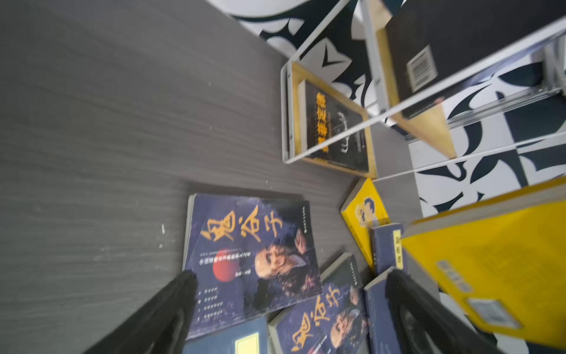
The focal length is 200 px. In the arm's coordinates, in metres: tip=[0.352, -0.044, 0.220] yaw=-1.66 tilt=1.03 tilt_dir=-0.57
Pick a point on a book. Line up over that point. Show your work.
Book: pixel (250, 255)
Spot straight below the gripper: (187, 268)
Error right in the image ≈ 0.078 m
Error up in the image ≈ 0.014 m
Image right, in the arm's axes = (cos(yaw), sin(yaw)) = (cos(-1.66), sin(-1.66)) = (-0.089, -0.996)
Image up, in the arm's axes = (-sin(yaw), cos(yaw)) = (0.996, -0.089)
Move = error right × image right + error up × image up = 0.078 × (-0.089, -0.996) + 0.014 × (0.996, -0.089) = (0.007, -0.079) m
Goal = tip + move = (0.352, -0.044) + (0.007, -0.079) = (0.359, -0.123) m
Length of the move = √(0.007² + (-0.079)²) = 0.079 m
Lined up already (within 0.02 m)? 0.079 ≥ 0.02, so no
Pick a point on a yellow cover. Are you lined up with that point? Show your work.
Yellow cover: pixel (358, 214)
Spot straight below the gripper: (187, 268)
Error right in the image ≈ 0.355 m
Error up in the image ≈ 0.098 m
Image right, in the arm's axes = (cos(yaw), sin(yaw)) = (cos(-1.66), sin(-1.66)) = (-0.089, -0.996)
Image up, in the arm's axes = (-sin(yaw), cos(yaw)) = (0.996, -0.089)
Move = error right × image right + error up × image up = 0.355 × (-0.089, -0.996) + 0.098 × (0.996, -0.089) = (0.066, -0.362) m
Goal = tip + move = (0.352, -0.044) + (0.066, -0.362) = (0.418, -0.406) m
Length of the move = √(0.066² + (-0.362)²) = 0.368 m
Lined up (within 0.02 m)? 0.368 ≥ 0.02, so no
